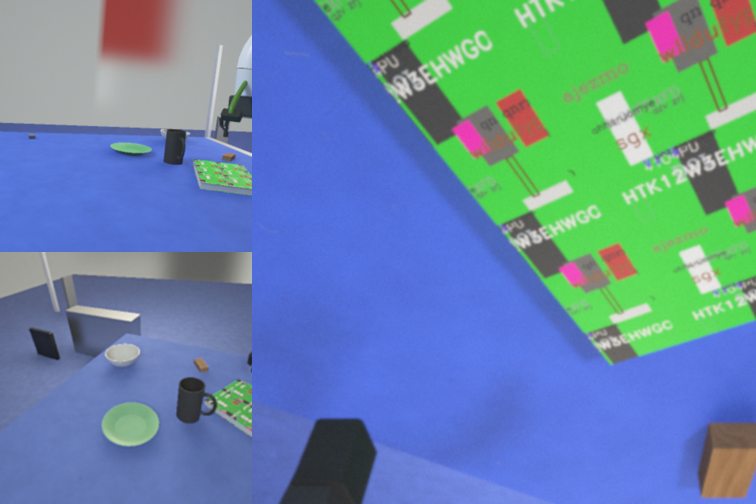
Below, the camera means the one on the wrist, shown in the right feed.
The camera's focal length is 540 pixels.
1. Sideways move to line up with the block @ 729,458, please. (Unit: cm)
Roughly 9.8 centimeters right for the block @ 729,458.
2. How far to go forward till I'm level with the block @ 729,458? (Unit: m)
Still 0.103 meters.
